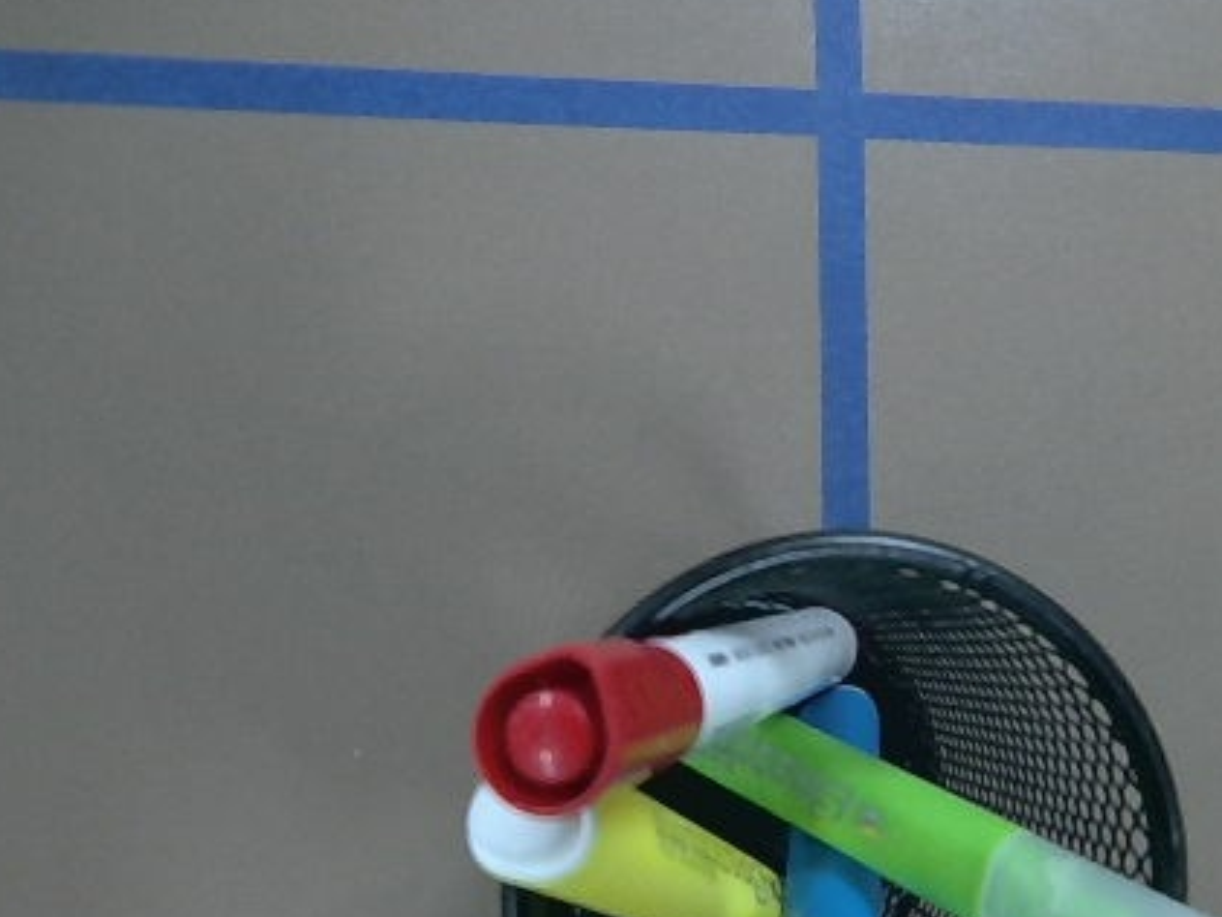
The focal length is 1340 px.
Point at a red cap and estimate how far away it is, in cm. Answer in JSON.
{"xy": [581, 718], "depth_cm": 13.5}
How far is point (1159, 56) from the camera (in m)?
0.292
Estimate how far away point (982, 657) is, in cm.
21.9
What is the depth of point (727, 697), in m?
0.161
